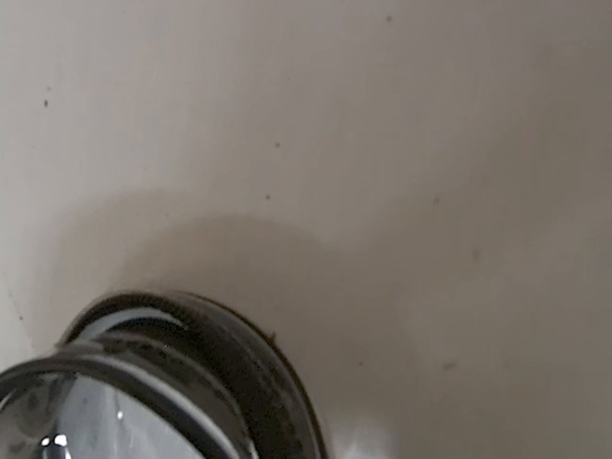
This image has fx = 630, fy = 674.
Q: From this vantage point, how far off is the surface at <44, 304>? (in mm)
A: 139
Q: Where along the depth axis is the surface at <514, 339>, counting from the camera? (in mm)
A: 109
Q: Camera distance of the surface at <522, 42>? (in mm)
A: 102
Q: How far apart are the surface at <348, 336> and the surface at <522, 42> in real space, point to point? (in mm)
A: 53
Q: I'd like the distance from the camera to the surface at <277, 57>. (in mm)
A: 114
